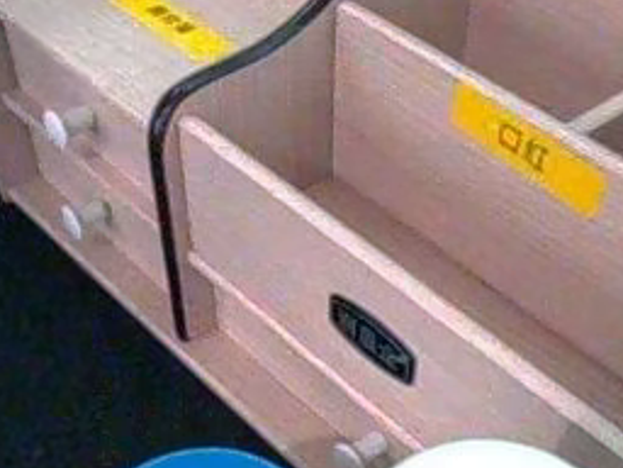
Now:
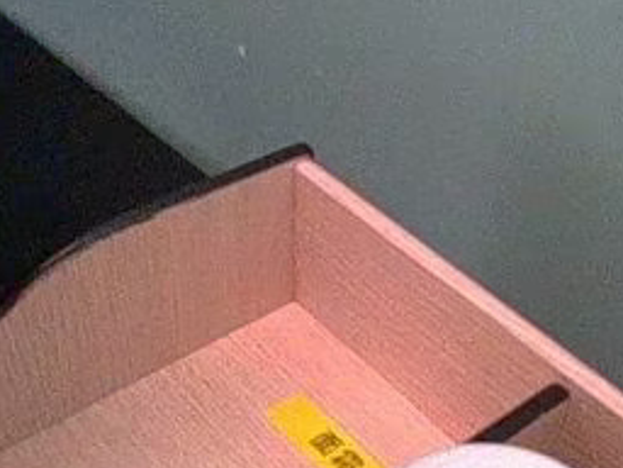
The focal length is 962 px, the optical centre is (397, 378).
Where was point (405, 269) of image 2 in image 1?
out of view
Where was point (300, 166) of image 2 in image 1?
out of view
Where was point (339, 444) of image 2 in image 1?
out of view
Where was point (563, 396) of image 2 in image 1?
out of view
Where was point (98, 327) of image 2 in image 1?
out of view
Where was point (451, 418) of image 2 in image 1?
out of view
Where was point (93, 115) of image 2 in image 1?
out of view
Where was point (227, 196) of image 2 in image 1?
out of view
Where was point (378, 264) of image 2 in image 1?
out of view
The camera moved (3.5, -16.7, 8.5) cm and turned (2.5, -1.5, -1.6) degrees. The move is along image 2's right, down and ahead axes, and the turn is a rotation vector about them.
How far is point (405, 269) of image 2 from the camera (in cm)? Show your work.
Match in image 1: out of view, so can't triangulate
Estimated depth: about 25.8 cm
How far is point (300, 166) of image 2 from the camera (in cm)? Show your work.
Match in image 1: out of view, so can't triangulate
Estimated depth: about 27.7 cm
